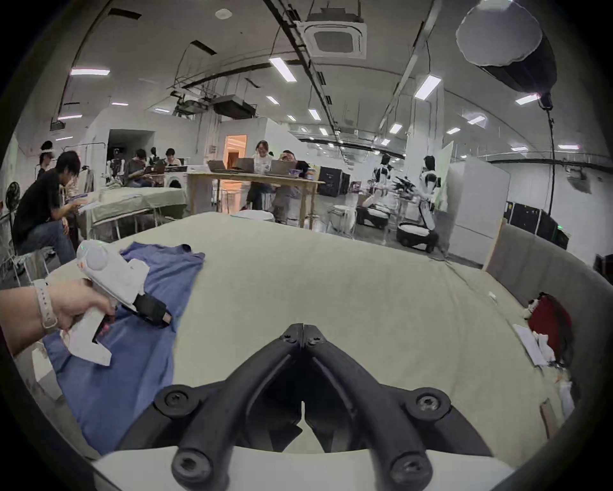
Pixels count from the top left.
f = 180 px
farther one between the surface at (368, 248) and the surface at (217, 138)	The surface at (217, 138).
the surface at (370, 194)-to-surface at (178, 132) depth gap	1.22 meters.
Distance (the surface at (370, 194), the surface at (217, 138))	6.70 meters.
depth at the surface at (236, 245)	0.71 meters.
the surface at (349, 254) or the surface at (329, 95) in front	The surface at (349, 254).
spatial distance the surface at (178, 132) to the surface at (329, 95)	6.00 meters.
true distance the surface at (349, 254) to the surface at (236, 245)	0.48 meters.
